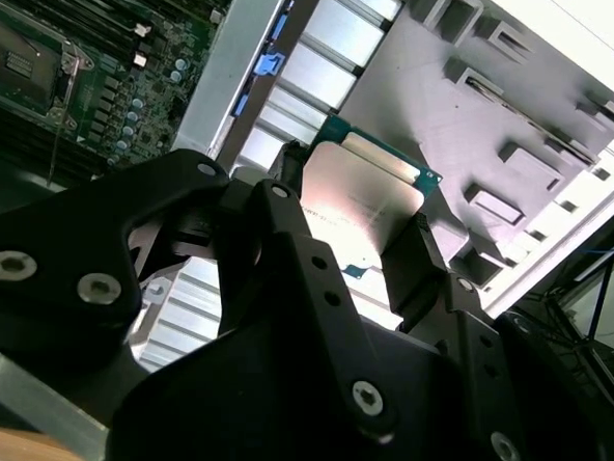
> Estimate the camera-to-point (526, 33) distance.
~306 millimeters
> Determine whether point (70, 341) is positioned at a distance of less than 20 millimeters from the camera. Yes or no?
no
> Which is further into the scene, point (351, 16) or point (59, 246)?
point (351, 16)
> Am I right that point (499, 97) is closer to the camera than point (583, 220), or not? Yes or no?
yes
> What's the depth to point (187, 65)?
~314 millimeters
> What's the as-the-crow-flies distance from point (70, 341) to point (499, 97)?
~337 millimeters
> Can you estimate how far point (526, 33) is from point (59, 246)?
~350 millimeters
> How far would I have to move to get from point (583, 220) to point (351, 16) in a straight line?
~299 millimeters
